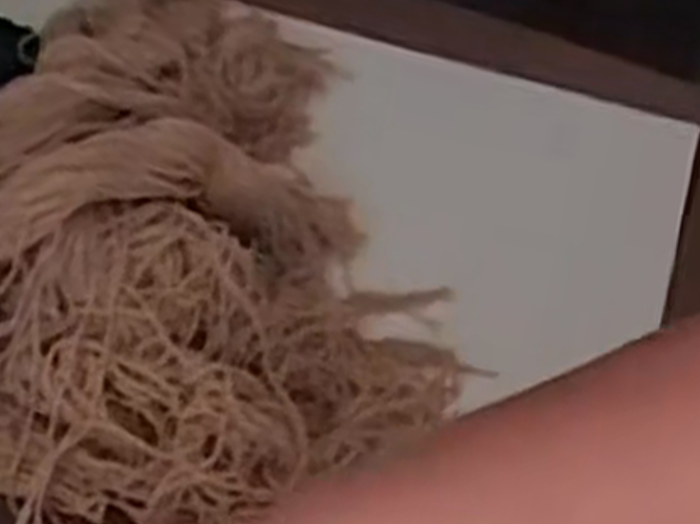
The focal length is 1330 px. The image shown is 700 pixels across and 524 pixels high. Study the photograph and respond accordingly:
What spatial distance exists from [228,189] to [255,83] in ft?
0.355

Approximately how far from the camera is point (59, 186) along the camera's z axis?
535 millimetres

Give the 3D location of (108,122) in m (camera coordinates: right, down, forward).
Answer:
(-0.109, -0.063, 0.607)

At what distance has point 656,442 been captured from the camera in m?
0.317

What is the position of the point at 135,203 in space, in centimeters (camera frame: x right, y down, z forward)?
(-8.9, -2.5, 55.9)

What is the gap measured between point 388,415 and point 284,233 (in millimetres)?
109

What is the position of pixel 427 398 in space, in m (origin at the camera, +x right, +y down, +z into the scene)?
(0.034, 0.060, 0.586)

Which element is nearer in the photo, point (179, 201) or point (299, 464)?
point (299, 464)

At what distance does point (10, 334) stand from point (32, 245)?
0.038m

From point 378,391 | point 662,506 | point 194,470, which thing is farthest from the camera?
point 378,391

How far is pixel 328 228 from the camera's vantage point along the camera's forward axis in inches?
25.34

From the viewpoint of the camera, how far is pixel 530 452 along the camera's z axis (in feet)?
1.061

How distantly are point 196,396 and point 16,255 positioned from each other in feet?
0.314

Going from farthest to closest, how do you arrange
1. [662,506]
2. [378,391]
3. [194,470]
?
[378,391] > [194,470] > [662,506]

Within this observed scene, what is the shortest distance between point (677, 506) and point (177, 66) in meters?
0.401

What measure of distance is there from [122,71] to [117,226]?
0.359 ft

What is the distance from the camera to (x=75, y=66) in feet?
1.999

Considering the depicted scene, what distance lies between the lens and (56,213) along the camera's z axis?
1.765 ft

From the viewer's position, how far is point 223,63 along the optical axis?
2.229ft

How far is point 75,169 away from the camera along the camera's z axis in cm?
53.7

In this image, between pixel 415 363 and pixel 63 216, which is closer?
pixel 63 216

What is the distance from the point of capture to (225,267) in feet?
1.850
